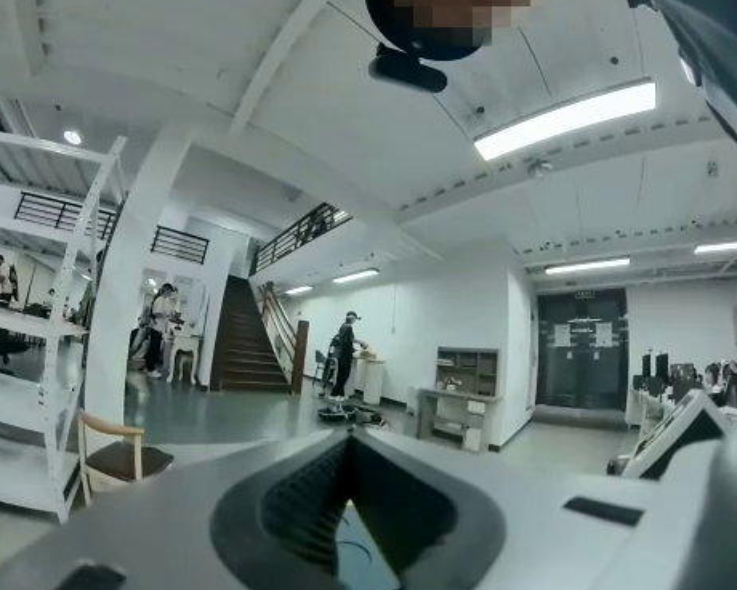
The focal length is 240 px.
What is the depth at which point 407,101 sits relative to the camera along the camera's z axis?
4.724 ft

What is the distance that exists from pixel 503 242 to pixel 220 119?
3.34m

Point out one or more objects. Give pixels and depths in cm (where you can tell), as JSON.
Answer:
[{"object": "wooden chair", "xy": [125, 456]}, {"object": "staircase", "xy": [241, 343], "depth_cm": 351.6}]

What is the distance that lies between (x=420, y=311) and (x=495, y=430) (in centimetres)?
192.0

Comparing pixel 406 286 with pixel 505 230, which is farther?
pixel 406 286

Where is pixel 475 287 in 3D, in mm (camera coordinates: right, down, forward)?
(1423, -108, 3124)

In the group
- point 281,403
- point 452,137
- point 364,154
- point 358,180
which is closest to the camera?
point 452,137

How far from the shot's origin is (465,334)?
305.2cm

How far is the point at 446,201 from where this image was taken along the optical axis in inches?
90.83

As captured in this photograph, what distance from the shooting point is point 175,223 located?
4762mm

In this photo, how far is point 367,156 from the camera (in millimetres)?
1987

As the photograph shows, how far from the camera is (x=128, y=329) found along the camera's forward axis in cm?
106.3

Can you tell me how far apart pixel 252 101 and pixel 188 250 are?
199.13 inches

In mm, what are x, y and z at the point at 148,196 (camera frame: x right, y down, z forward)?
(-1388, -670, 1144)

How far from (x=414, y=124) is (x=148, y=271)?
574.2cm

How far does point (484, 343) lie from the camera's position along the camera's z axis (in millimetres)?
2852

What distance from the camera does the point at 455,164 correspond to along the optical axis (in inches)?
77.60

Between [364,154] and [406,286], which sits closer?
[364,154]
